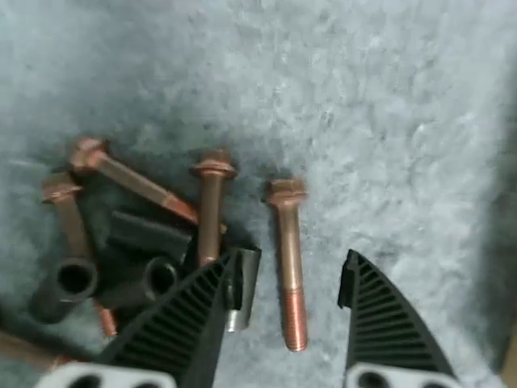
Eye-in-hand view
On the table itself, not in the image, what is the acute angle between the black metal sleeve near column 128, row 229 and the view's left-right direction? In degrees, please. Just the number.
18
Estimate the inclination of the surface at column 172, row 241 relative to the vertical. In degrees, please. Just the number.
88
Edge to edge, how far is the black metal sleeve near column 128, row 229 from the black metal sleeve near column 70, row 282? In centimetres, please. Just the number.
1
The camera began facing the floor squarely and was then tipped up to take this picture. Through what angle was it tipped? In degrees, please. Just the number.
4
